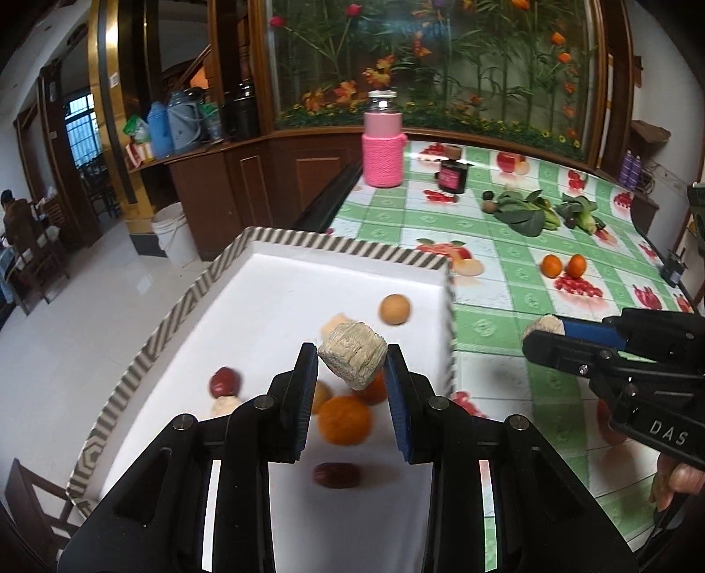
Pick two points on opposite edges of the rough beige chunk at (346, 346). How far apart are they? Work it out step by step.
Real size ≈ 2.5 cm
Endpoints: (330, 333), (377, 370)
Size in pixels = √((377 - 330)² + (370 - 333)²) = 60 px
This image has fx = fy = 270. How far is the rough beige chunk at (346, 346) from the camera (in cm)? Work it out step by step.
Distance from the camera = focal length · real size / size in pixels = 270 · 2.5 / 60 = 11.2 cm
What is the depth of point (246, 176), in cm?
127.6
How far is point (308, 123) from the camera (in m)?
1.18
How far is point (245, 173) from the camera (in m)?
1.26
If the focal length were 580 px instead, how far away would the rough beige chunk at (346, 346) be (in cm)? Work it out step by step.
Distance from the camera = focal length · real size / size in pixels = 580 · 2.5 / 60 = 24.2 cm
